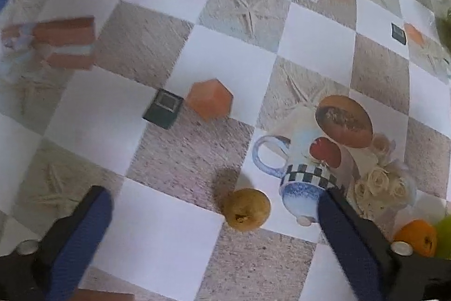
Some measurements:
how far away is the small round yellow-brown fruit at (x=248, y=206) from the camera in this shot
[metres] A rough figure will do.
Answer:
0.15 metres
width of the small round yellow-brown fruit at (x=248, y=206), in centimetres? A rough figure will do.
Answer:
3 centimetres
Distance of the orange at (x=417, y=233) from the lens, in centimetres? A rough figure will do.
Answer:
15 centimetres
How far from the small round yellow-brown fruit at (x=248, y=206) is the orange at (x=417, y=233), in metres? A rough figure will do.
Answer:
0.13 metres
